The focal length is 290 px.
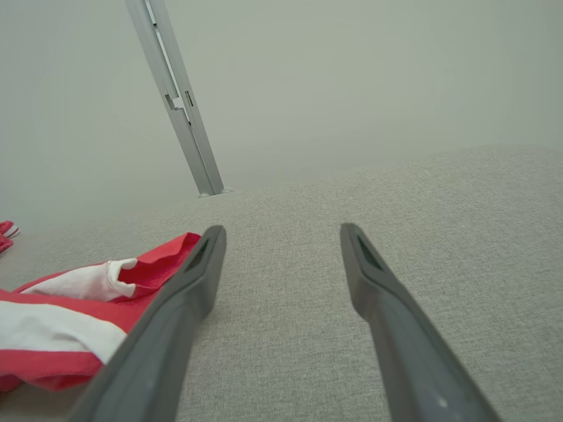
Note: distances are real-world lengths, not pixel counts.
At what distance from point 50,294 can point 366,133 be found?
69.7cm

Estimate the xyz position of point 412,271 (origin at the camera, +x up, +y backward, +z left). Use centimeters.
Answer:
(-5.2, -24.9, -11.1)

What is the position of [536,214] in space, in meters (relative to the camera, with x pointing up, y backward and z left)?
(-0.004, -0.283, -0.250)

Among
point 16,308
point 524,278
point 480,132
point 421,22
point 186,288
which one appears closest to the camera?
point 186,288

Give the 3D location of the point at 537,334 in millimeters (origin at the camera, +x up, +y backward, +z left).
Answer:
(-81, -188, -167)

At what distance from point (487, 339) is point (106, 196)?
2.955 ft

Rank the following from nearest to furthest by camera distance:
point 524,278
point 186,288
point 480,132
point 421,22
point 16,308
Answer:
point 186,288
point 16,308
point 524,278
point 421,22
point 480,132

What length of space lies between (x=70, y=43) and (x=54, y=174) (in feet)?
1.172

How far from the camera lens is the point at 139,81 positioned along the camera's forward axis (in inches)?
25.90

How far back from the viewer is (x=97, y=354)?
15.9 cm

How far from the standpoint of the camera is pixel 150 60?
63.6 cm

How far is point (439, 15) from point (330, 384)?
28.81 inches

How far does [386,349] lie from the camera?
2.76 inches

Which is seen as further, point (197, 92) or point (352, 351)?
point (197, 92)

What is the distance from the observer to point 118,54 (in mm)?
629

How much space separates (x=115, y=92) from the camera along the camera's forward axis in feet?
2.196

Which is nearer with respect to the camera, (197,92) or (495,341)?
(495,341)

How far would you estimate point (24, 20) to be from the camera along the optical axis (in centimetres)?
58.7

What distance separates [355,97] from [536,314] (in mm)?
590

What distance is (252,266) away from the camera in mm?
287

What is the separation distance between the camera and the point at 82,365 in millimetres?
157

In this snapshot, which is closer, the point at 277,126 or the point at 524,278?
the point at 524,278

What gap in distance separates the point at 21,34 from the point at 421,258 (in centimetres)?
90.0
